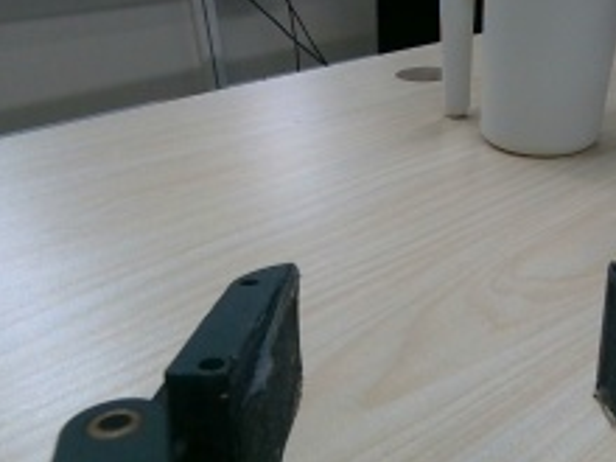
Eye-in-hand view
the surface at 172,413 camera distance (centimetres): 7
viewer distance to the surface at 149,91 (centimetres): 162
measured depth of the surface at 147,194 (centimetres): 33
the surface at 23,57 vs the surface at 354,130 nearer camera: surface at 354,130
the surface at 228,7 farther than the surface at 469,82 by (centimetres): 125
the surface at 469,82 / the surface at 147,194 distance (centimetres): 21
